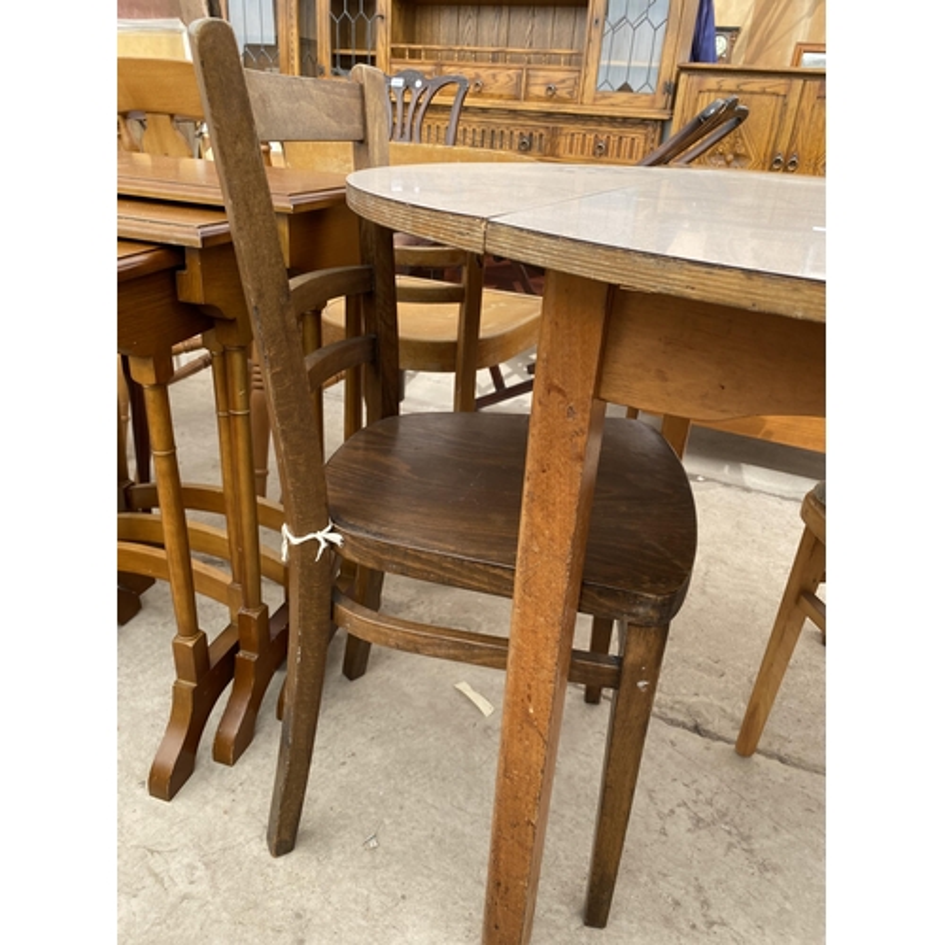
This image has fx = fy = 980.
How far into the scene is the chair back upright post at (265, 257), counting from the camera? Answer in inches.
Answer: 29.2 inches.
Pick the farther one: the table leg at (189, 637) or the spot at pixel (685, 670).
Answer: The spot at pixel (685, 670).
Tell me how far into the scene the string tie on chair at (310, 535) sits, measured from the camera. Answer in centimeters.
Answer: 83.3 centimeters.
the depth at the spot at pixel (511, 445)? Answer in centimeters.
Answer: 98.2 centimeters.
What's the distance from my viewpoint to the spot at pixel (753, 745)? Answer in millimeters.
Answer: 1116 millimeters.
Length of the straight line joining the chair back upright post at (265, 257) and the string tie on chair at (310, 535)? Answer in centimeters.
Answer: 23.5 centimeters.
